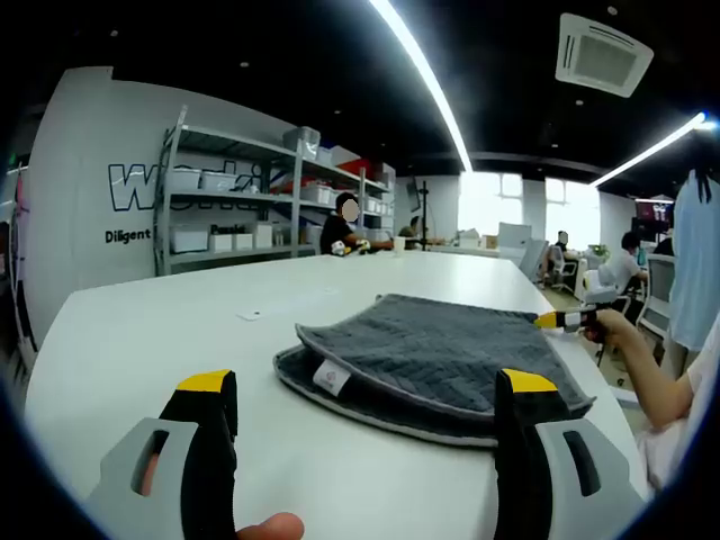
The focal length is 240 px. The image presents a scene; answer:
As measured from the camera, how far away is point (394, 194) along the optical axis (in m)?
5.68

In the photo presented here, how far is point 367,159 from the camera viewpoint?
5.04m

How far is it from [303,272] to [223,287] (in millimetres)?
331

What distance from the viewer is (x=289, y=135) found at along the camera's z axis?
264.8 cm

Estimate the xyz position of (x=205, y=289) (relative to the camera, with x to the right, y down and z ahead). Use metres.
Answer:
(-0.434, 0.054, 0.548)

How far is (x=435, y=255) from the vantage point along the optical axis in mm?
1709

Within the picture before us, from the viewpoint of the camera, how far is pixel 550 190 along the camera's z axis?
436.6 centimetres

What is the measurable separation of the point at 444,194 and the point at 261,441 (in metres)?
6.59

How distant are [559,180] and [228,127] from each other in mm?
6898

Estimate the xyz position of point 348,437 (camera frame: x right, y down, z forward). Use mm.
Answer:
(-13, 133, 156)

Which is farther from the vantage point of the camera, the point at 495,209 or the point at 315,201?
the point at 495,209

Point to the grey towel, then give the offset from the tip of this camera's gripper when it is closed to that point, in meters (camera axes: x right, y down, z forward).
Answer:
[433, 360], offset (0.072, 0.040, 0.095)

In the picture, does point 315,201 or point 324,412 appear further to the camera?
point 315,201

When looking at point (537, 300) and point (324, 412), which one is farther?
point (537, 300)

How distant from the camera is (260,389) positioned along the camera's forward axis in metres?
0.20

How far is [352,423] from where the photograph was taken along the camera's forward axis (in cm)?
17.3

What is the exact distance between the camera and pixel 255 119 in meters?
2.50

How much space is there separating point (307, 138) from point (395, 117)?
1719mm
